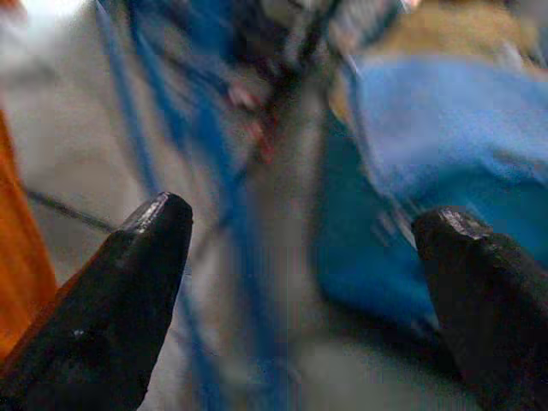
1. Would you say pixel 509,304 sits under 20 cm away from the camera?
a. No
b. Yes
b. Yes
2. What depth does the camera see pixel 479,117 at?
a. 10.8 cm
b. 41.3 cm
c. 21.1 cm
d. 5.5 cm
b. 41.3 cm
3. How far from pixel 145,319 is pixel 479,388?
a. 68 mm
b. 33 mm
a. 68 mm
